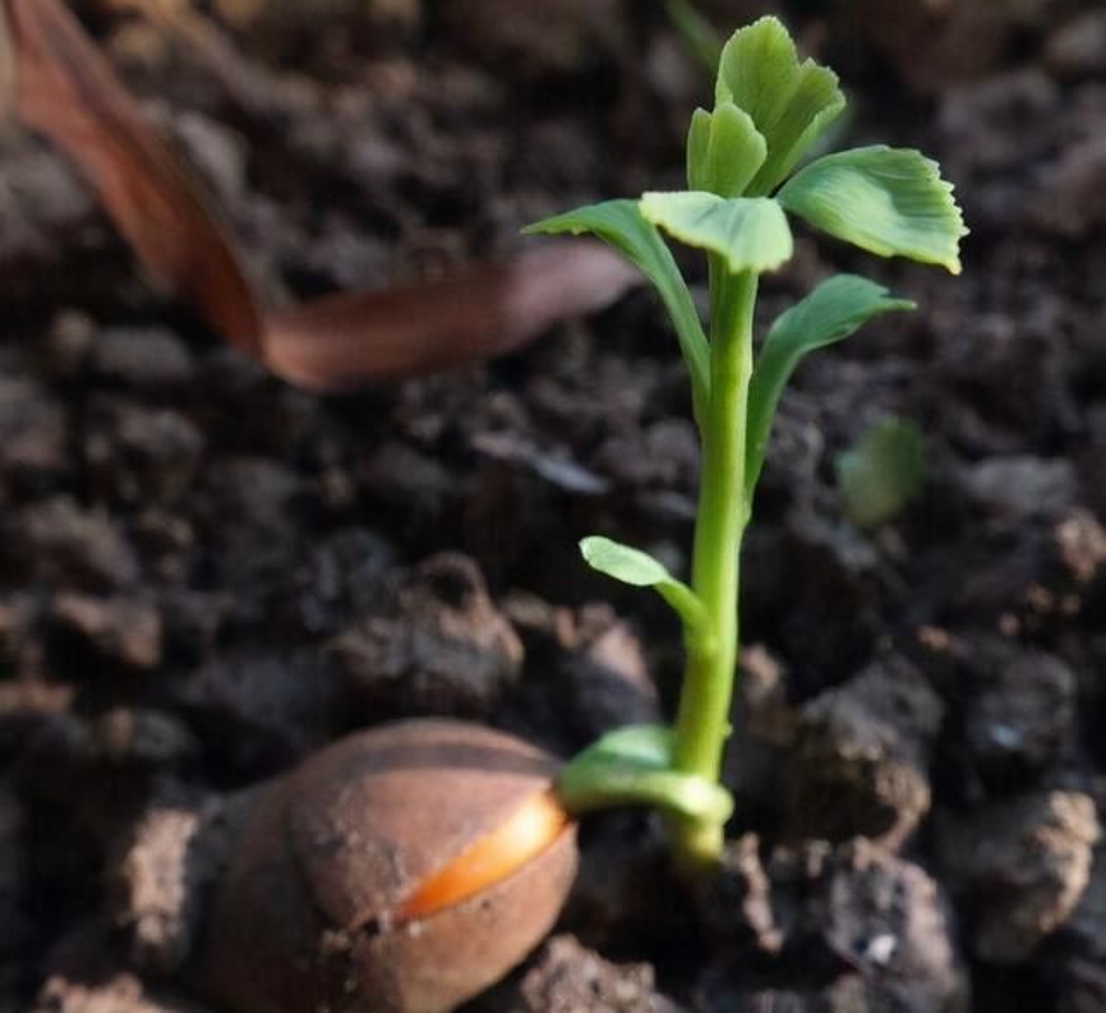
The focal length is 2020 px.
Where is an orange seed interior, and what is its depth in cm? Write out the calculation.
Pixel: (489, 858)
Edge pixels: (401, 918), (560, 808)
Apparent size = sqrt((560 - 401)**2 + (918 - 808)**2) = 193 px
Actual size ~ 1.4 cm
Distance from the camera = focal length * actual size / apparent size = 2020 * 1.4 / 193 = 14.7 cm
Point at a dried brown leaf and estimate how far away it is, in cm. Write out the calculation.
Pixel: (441, 317)
Edge pixels: (268, 362), (631, 272)
Apparent size = sqrt((631 - 268)**2 + (362 - 272)**2) = 374 px
Actual size ~ 3.5 cm
Distance from the camera = focal length * actual size / apparent size = 2020 * 3.5 / 374 = 18.9 cm
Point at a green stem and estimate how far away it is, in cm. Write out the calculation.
Pixel: (718, 559)
Edge pixels: (697, 865), (743, 273)
Apparent size = sqrt((743 - 697)**2 + (865 - 273)**2) = 594 px
Actual size ~ 4.0 cm
Distance from the camera = focal length * actual size / apparent size = 2020 * 4.0 / 594 = 13.6 cm
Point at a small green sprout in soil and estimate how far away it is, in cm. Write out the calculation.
Pixel: (743, 370)
Edge pixels: (681, 861), (785, 31)
Apparent size = sqrt((785 - 681)**2 + (861 - 31)**2) = 836 px
Actual size ~ 5.4 cm
Distance from the camera = focal length * actual size / apparent size = 2020 * 5.4 / 836 = 13.0 cm
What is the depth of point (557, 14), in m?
0.229
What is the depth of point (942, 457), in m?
0.178
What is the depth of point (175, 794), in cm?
15.8
